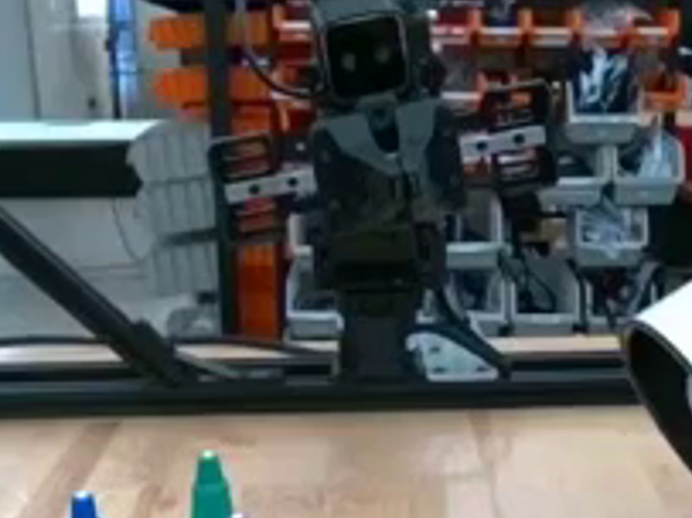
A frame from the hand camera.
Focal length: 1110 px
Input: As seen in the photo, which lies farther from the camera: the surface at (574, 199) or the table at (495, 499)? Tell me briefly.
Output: The surface at (574, 199) lies farther out.
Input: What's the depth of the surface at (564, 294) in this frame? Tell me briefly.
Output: I'd estimate 2.26 m.
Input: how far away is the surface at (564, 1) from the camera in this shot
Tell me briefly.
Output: It's roughly 2.21 m from the lens.
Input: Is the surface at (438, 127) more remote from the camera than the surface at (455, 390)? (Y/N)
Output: N
